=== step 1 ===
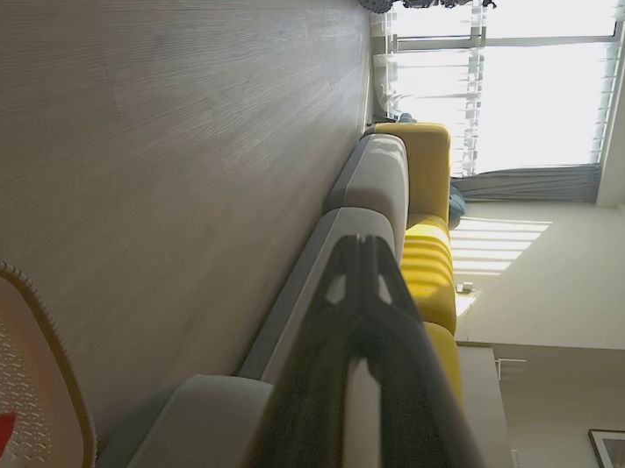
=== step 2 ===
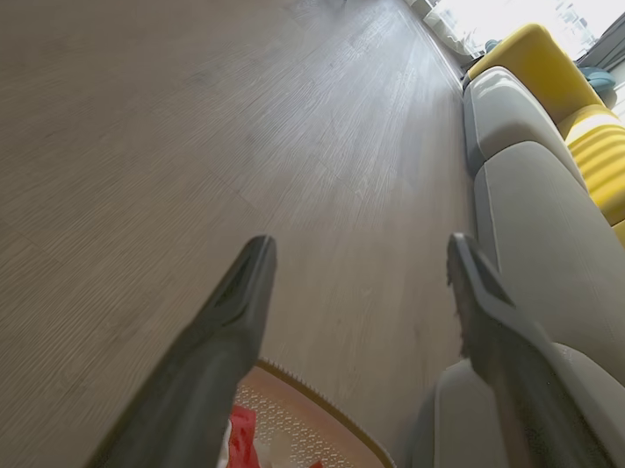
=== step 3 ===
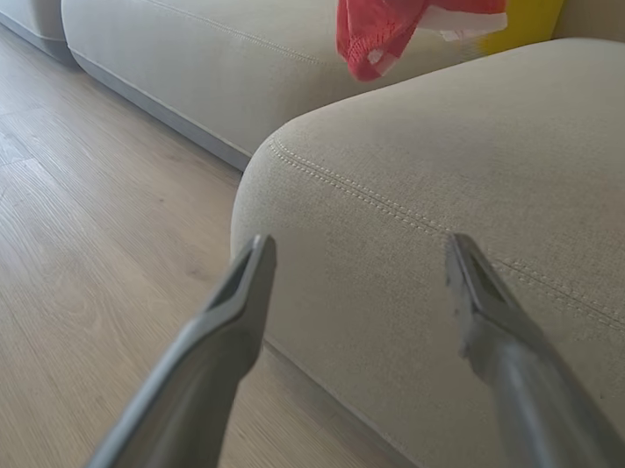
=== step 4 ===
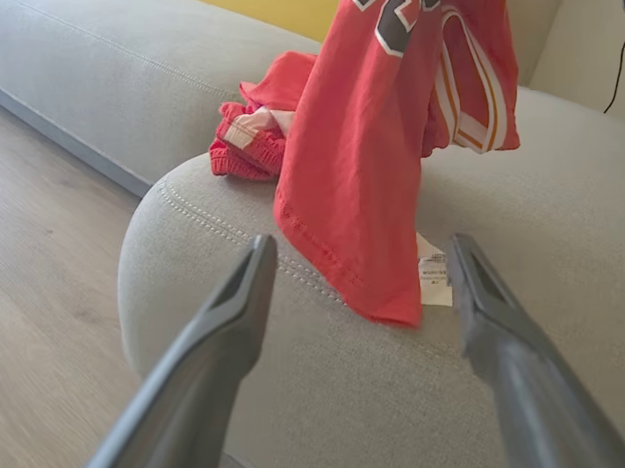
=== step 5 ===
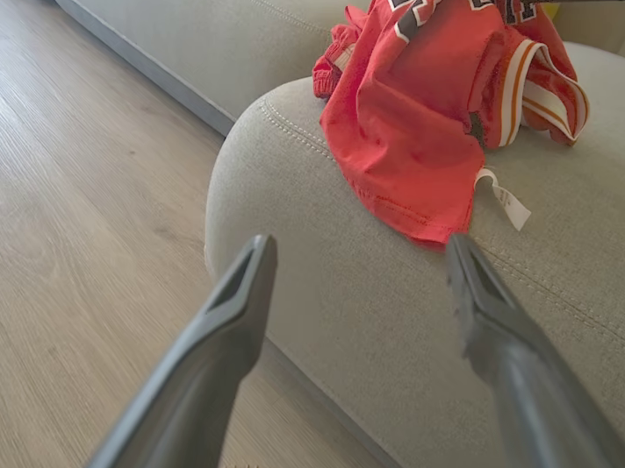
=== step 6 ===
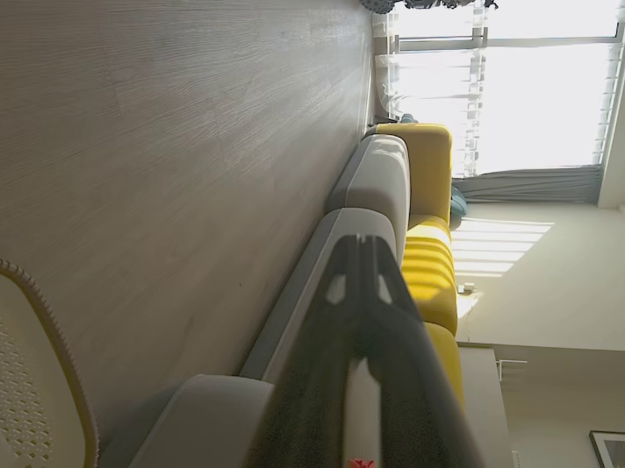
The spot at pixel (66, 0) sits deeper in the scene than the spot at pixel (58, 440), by 0.11 metres.
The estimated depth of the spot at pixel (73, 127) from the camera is 0.65 metres.
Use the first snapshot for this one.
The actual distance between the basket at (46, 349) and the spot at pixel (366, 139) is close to 2.65 metres.
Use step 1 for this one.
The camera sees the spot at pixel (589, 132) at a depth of 3.76 metres.
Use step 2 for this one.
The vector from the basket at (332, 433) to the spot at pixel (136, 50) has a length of 0.79 metres.
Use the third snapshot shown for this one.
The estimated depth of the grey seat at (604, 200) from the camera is 0.33 metres.
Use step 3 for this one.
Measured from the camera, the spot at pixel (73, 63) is 1.56 metres away.
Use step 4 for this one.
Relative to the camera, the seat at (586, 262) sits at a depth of 0.37 metres.
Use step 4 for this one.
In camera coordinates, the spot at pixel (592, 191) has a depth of 0.49 metres.
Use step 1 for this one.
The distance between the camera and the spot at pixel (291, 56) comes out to 1.58 metres.
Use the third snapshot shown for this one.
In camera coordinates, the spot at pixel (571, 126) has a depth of 0.41 metres.
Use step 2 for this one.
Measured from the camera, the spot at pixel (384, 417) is 0.78 metres away.
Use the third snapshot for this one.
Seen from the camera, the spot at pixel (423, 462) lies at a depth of 0.40 metres.
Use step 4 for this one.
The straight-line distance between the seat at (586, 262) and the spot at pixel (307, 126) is 0.29 metres.
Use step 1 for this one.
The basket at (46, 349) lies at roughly 0.46 metres from the camera.
